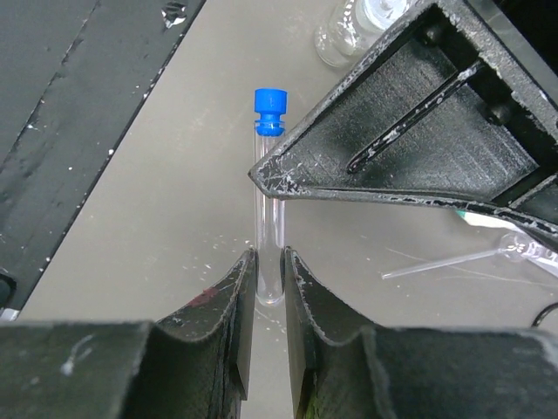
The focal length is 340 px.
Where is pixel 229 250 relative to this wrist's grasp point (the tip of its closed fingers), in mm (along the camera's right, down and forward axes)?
(-41, 15, 162)

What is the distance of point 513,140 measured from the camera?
0.10 meters

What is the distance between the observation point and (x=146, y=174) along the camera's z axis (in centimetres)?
28.5

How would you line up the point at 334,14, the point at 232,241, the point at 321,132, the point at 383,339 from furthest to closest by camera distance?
the point at 232,241 > the point at 334,14 > the point at 321,132 > the point at 383,339

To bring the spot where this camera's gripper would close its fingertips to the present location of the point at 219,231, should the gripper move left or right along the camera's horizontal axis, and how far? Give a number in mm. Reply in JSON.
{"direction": "left", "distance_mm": 50}

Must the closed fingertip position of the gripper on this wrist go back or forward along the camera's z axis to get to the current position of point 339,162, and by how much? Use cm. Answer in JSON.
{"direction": "back", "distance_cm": 3.1}

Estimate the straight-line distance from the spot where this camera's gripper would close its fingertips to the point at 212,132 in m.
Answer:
0.18

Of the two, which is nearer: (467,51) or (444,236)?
(467,51)

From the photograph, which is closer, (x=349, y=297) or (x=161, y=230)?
(x=161, y=230)

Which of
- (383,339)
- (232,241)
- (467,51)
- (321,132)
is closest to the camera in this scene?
(383,339)

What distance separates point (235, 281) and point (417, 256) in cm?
29.8

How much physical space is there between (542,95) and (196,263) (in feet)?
0.89

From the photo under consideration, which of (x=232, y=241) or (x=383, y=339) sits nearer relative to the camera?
(x=383, y=339)

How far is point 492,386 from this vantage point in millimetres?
31

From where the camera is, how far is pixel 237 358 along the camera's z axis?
6.9 cm

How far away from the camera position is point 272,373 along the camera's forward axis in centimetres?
34.1

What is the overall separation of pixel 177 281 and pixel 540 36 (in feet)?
0.95

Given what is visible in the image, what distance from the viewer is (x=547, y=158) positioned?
0.314ft

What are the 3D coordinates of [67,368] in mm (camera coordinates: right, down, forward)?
(-19, 14, 31)

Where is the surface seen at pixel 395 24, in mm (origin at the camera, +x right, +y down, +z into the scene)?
(33, -54, 97)

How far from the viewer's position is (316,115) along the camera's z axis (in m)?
0.11

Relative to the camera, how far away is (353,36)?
252mm

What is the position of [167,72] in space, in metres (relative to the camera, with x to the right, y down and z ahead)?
(-0.090, -0.114, 0.276)

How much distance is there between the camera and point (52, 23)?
0.819 feet

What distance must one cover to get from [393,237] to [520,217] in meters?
0.25

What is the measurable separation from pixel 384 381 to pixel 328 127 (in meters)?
0.10

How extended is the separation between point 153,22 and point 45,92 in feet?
0.32
